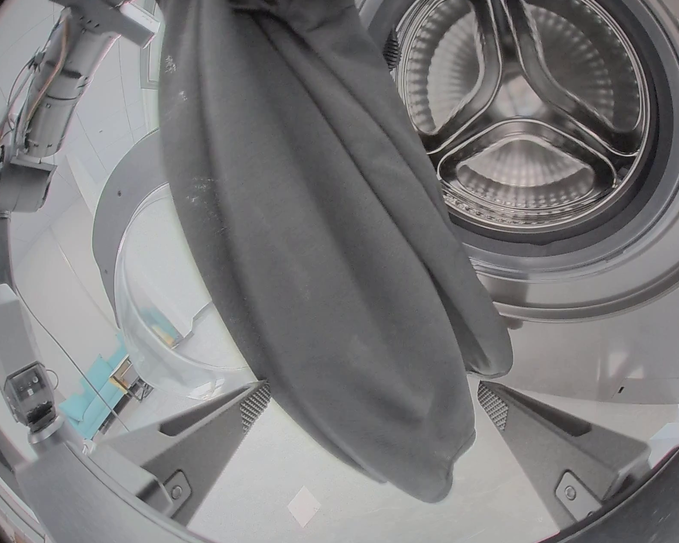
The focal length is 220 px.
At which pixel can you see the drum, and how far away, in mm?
(521, 114), 264 mm

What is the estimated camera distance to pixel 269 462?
1.718 ft

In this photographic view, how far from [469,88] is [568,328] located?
43.8 cm

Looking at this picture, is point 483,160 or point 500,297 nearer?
point 500,297

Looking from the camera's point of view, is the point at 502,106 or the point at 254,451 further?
the point at 254,451

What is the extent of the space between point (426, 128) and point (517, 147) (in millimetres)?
204

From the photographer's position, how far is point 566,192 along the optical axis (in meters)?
0.284

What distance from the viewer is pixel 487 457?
10.59 inches

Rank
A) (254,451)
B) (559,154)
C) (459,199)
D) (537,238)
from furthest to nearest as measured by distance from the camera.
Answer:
(254,451) → (459,199) → (559,154) → (537,238)

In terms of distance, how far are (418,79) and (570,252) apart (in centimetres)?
45.5

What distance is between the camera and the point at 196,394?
0.783ft

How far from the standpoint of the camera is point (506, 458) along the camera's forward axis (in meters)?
0.250

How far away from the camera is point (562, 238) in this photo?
17.9 centimetres

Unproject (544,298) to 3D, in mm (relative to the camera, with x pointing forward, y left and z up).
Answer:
(189, -231, -31)

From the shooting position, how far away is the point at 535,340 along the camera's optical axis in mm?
228

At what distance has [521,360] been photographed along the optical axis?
26.9 centimetres

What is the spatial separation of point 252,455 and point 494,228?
868mm

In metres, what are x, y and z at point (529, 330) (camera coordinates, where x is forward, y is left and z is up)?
(0.226, -0.249, -0.080)
